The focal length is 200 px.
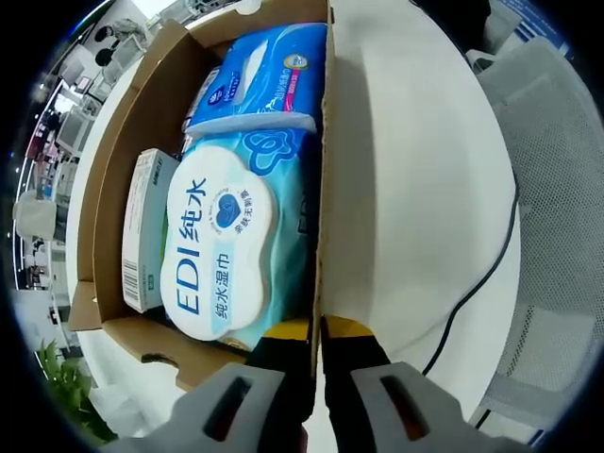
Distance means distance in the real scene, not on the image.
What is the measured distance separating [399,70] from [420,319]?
24.2 centimetres

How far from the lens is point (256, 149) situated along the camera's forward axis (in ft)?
0.324

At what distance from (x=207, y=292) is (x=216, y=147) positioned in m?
0.076

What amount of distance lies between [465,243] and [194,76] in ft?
0.983

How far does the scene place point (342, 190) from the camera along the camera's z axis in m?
0.144

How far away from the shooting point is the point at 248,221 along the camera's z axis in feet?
0.283

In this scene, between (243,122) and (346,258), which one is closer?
(243,122)

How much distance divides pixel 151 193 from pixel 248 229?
0.086 meters

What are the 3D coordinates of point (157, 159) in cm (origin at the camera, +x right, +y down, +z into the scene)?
(-10.8, -4.9, 10.1)

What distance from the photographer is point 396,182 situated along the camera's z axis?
0.455ft

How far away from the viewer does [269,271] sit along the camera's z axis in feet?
0.290

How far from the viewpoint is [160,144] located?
123mm

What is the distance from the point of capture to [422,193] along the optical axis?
0.135 m

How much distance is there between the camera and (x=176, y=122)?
5.28 inches

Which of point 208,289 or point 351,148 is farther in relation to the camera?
point 351,148

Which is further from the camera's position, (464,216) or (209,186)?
(464,216)

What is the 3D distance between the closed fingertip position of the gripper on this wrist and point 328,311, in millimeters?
20

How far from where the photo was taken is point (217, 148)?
93 mm

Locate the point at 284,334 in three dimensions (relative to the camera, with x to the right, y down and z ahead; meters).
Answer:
(-0.013, 0.047, 0.081)

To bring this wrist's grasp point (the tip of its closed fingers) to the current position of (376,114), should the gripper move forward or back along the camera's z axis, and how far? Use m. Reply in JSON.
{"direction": "forward", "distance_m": 0.023}

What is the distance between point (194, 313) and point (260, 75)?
0.150 meters

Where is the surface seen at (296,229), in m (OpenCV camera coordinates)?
(-0.008, 0.000, 0.100)

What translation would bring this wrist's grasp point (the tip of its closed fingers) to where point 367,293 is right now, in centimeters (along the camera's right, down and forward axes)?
(4.1, -0.5, 0.9)

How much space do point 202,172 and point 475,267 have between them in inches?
8.02

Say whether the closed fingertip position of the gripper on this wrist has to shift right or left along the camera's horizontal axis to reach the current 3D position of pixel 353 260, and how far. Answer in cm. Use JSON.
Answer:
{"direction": "right", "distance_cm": 3.1}
